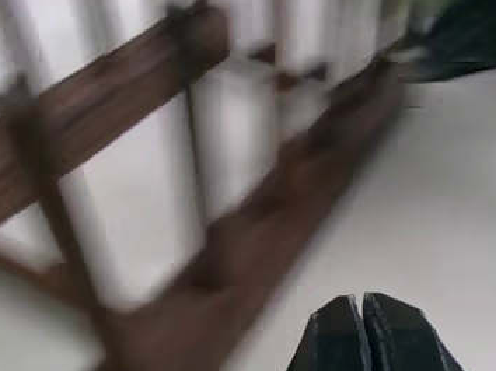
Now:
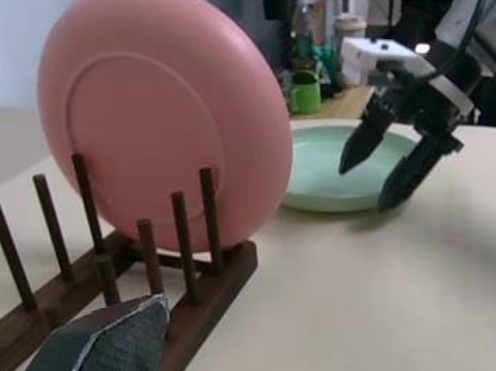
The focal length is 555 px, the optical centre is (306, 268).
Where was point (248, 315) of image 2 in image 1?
[402, 184]
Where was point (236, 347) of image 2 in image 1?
[384, 240]
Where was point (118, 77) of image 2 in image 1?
out of view
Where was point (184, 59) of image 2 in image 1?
out of view
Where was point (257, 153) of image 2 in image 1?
out of view
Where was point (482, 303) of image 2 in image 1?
out of view
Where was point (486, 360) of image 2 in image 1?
out of view
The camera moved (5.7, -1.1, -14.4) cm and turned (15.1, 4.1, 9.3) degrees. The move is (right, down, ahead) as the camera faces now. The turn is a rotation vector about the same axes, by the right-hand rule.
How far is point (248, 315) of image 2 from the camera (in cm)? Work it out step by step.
Match in image 1: (402, 184)
Lens distortion: small
Without the rotation = (402, 184) rotated by (-15.1, -4.1, -9.3) degrees = (358, 320)
Shift in x = 358 − 248 = 110 px
Pixels from centre = 358 − 306 = 52 px
Depth = (focal length × move right − pixels from centre × move ahead) ÷ shift = (555 × 5.7 − 52 × (-14.4)) ÷ 110 = (3163.5 − (-748.8)) ÷ 110 = 3912.3 ÷ 110 = 35.6 cm
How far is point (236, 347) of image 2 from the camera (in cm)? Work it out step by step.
Match in image 1: (384, 240)
Lens distortion: small
Without the rotation = (384, 240) rotated by (-15.1, -4.1, -9.3) degrees = (351, 378)
Shift in x = 351 − 236 = 115 px
Pixels from centre = 351 − 306 = 45 px
Depth = (focal length × move right − pixels from centre × move ahead) ÷ shift = (555 × 5.7 − 45 × (-14.4)) ÷ 115 = (3163.5 − (-648)) ÷ 115 = 3811.5 ÷ 115 = 33.1 cm
